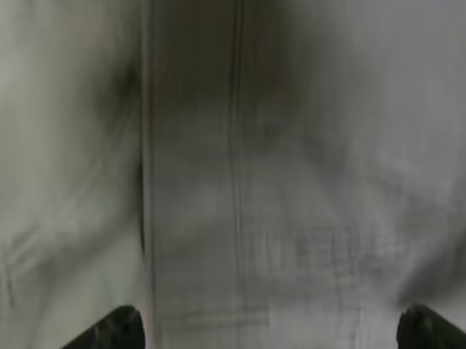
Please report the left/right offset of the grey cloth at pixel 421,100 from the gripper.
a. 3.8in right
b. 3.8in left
a.
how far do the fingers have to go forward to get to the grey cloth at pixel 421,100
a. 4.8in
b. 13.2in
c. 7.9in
c.
